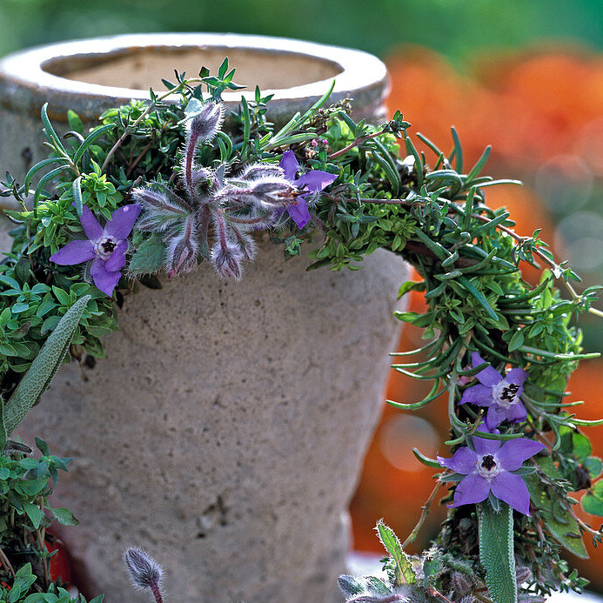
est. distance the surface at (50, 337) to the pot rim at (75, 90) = 103mm.
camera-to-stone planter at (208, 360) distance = 566mm.
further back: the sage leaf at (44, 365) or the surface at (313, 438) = The surface at (313, 438).
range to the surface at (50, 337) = 509mm.
